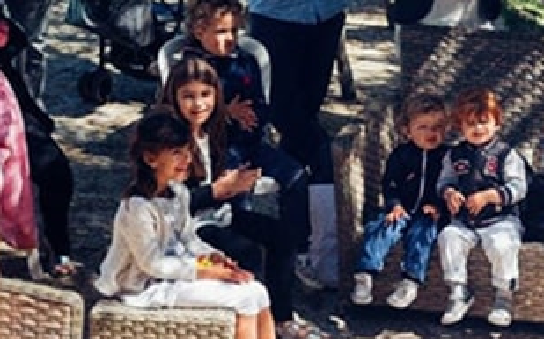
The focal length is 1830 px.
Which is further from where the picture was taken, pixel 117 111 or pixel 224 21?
pixel 117 111

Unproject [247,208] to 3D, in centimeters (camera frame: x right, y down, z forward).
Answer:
(-9, 15, 699)

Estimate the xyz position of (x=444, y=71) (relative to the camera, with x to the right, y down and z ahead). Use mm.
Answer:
(749, -428, 7946)

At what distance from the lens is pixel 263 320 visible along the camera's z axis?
6.48 metres

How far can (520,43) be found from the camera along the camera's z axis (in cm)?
780

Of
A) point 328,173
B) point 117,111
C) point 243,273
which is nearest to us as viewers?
point 243,273

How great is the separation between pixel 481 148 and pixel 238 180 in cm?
102

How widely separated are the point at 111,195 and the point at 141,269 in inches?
90.4

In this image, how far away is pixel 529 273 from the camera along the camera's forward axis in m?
7.05

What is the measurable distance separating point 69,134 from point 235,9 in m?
2.41

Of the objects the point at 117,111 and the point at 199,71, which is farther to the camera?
the point at 117,111

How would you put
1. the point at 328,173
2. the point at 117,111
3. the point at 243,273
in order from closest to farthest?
the point at 243,273, the point at 328,173, the point at 117,111

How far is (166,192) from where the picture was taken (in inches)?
256

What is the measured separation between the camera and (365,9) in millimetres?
12121

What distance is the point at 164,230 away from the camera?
6396mm

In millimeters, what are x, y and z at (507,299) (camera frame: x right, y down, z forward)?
(913, 504, 7082)

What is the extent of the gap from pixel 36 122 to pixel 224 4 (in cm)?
92

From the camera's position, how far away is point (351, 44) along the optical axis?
36.8ft

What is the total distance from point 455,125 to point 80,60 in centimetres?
420

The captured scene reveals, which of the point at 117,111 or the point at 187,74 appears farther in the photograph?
the point at 117,111

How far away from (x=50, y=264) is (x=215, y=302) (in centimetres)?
152

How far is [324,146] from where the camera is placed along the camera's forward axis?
781 centimetres

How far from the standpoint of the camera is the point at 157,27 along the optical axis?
992 cm
